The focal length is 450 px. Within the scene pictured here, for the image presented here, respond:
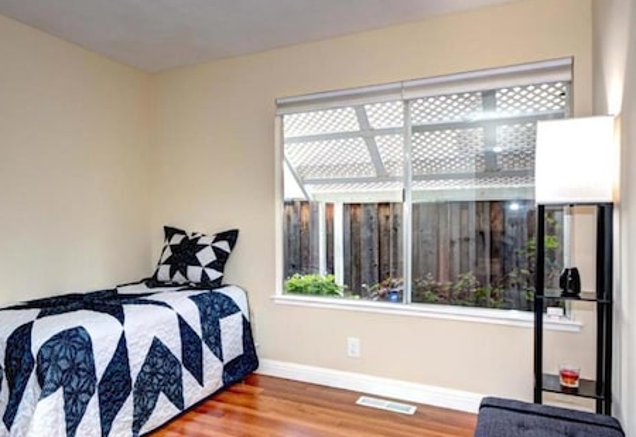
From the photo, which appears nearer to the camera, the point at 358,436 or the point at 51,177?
the point at 358,436

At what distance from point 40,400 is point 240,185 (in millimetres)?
1980

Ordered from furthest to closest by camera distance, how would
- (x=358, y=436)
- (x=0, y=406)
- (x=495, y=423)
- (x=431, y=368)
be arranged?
(x=431, y=368) > (x=358, y=436) > (x=0, y=406) > (x=495, y=423)

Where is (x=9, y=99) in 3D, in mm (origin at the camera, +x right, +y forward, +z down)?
(-1841, 2693, -701)

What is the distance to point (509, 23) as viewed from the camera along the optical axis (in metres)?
2.62

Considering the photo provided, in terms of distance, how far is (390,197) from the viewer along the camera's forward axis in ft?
9.77

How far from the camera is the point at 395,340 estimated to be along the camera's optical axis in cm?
283

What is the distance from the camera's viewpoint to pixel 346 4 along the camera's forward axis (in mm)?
2627

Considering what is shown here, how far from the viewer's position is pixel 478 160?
2.74m

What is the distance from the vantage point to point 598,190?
1.84 m

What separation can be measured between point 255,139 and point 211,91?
558 mm

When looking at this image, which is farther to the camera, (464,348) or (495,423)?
(464,348)

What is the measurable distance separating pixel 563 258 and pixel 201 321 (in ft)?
6.95

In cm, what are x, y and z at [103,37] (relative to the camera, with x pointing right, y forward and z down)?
(-141, 302, -118)

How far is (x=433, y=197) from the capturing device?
285 centimetres

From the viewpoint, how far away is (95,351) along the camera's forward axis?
1.95 m

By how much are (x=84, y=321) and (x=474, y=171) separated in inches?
89.6

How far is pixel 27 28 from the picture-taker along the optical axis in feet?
9.21

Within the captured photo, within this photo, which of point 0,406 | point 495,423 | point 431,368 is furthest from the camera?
point 431,368

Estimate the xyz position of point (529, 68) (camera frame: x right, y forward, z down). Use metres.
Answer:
(1.16, 2.55, -0.82)

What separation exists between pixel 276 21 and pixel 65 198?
5.93ft

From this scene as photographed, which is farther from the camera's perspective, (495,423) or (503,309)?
(503,309)

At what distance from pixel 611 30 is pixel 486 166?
901 mm
